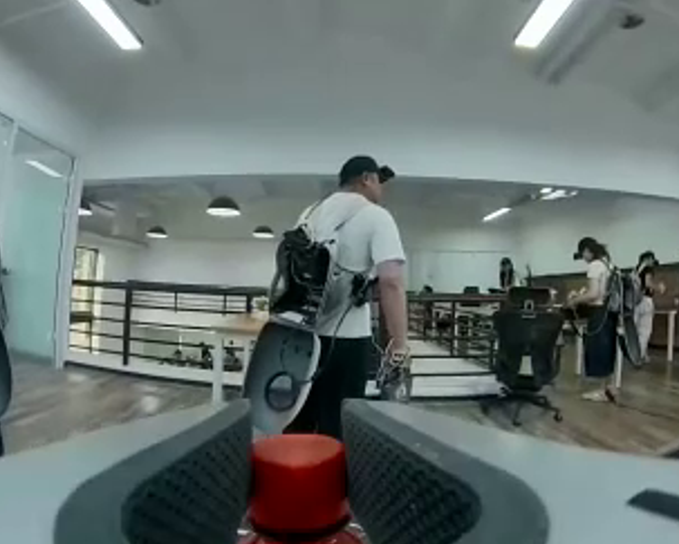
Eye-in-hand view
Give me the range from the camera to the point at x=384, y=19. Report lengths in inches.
roughly 113.7 in

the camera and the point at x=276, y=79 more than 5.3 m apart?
nope

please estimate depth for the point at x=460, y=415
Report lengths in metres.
roughly 2.712 m

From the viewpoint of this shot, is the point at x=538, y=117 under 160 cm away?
nope

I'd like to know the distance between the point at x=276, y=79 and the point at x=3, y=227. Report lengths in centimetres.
roughly 309.2 cm

